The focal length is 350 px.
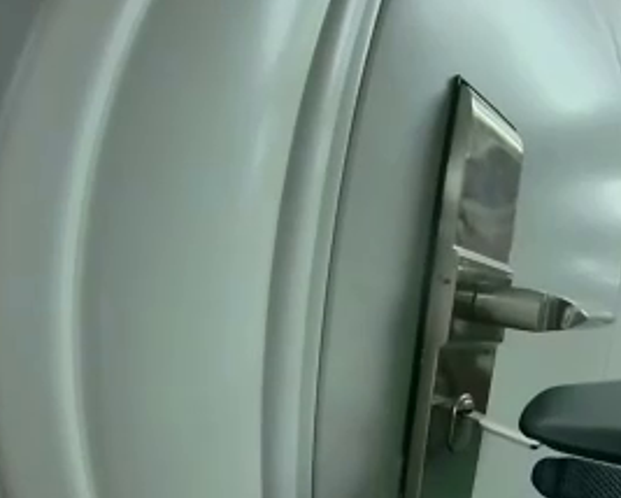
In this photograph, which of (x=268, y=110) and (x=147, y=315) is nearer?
(x=147, y=315)

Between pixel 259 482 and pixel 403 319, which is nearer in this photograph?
pixel 259 482

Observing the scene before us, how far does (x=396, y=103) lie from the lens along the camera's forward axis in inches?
6.64

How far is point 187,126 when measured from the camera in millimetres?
106

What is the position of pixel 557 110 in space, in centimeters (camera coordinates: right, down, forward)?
(20.6, -14.0, 26.7)

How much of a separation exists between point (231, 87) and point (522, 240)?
0.22 meters

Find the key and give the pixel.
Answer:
(491, 429)

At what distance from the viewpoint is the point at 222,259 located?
11.6 centimetres

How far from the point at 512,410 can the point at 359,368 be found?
18.2cm

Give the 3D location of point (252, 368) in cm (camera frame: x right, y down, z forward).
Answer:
(-2.1, 4.0, 12.1)

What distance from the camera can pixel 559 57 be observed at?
27.1 centimetres

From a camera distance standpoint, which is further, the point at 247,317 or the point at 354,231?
the point at 354,231

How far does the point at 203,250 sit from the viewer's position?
0.11 m

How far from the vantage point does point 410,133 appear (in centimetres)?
17.3

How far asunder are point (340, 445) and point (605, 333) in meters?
0.51

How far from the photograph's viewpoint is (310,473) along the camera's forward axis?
0.14 metres

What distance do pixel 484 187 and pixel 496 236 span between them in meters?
0.03

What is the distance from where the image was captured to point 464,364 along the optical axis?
7.06 inches
